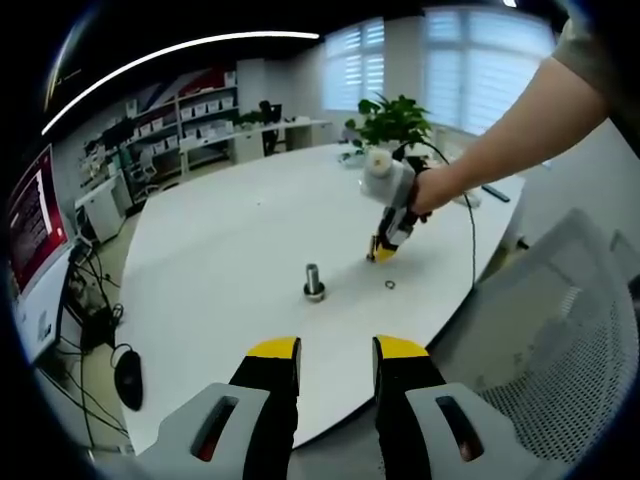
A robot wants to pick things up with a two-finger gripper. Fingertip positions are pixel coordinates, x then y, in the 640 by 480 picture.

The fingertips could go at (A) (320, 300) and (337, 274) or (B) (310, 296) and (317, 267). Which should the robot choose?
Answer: B

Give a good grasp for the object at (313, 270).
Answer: [[298, 281], [328, 279]]

